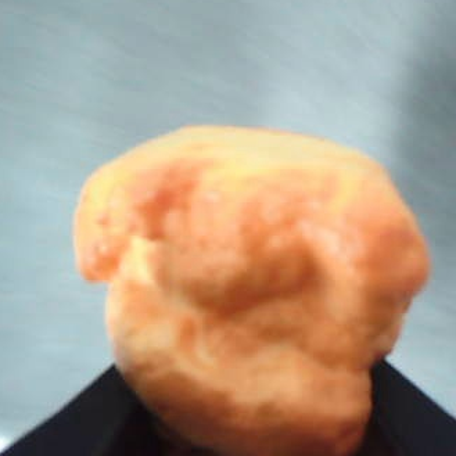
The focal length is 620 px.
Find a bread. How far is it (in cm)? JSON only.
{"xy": [261, 257], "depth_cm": 7.8}
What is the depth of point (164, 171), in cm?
8.6
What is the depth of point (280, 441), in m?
0.07
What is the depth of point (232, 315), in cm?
7.9
